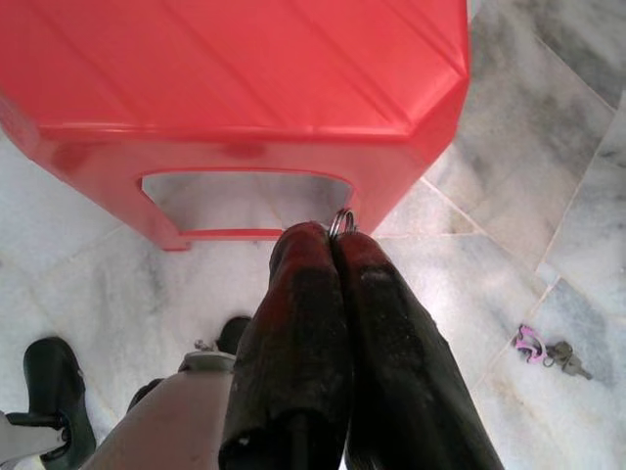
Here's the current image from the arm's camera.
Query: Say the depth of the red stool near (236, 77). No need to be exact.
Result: 9 inches
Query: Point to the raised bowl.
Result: No raised bowl in view, so I can't say.
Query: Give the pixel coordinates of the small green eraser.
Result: I can't find the small green eraser in this picture.
